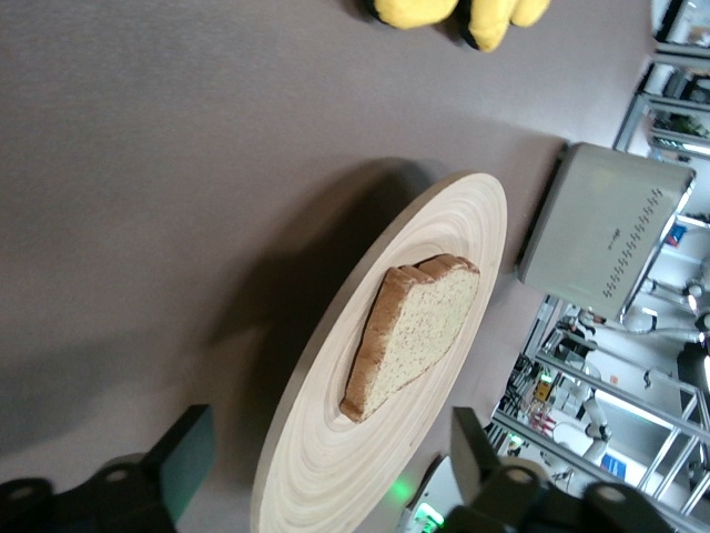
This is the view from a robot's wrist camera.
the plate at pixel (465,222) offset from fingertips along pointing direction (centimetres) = 16.4
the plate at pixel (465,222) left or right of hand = right
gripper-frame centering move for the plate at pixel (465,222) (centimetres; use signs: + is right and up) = [9.0, 8.4]
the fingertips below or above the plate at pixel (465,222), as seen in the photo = below
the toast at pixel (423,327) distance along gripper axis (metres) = 0.159
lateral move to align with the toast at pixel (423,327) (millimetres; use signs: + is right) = 58
